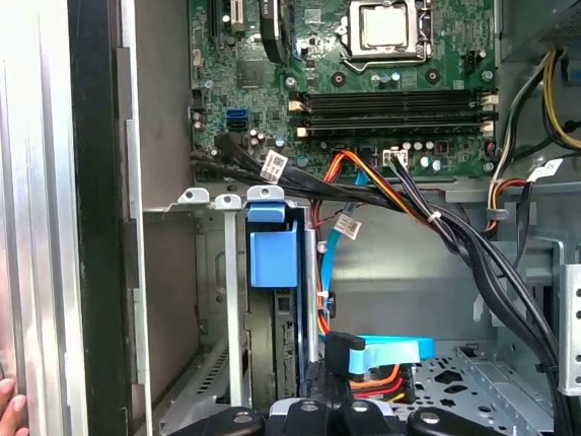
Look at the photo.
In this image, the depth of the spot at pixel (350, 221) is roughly 290 mm.
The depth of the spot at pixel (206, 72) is 329 mm.
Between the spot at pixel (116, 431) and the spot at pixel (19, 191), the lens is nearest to the spot at pixel (116, 431).
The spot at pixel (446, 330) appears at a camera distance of 340 mm.
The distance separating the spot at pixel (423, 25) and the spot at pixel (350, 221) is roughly 169 mm.
